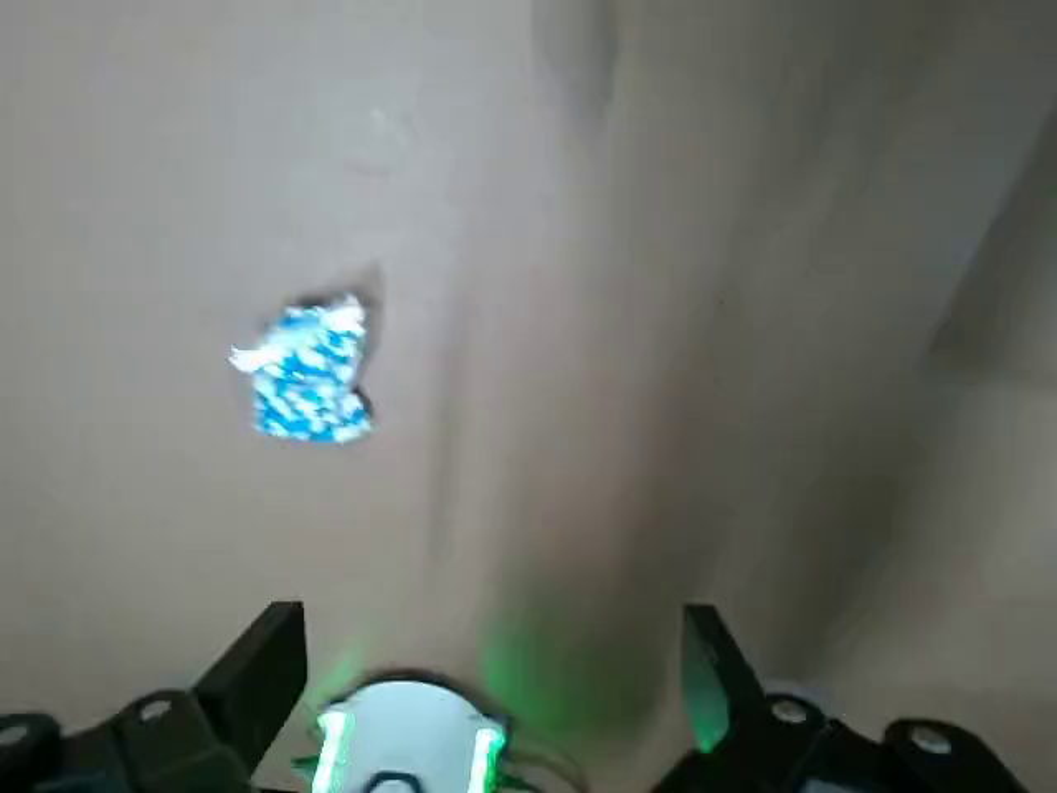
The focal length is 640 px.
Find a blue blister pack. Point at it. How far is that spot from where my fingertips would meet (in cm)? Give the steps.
Where the fingertips would meet: pixel (497, 613), depth: about 15.6 cm
Blue blister pack: pixel (311, 374), depth: about 44.8 cm
Ahead = object depth - fingertip depth = 44.8 - 15.6 = 29.2 cm
Right of the fingertips: about -14.6 cm
Down from the fingertips: about -7.3 cm
Total distance = sqrt(ahead^2 + right^2 + down^2) = sqrt(29.2^2 + (-14.6)^2 + (-7.3)^2) = 33.5 cm
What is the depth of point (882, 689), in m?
0.625
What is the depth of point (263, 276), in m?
0.427
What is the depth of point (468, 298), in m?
0.429
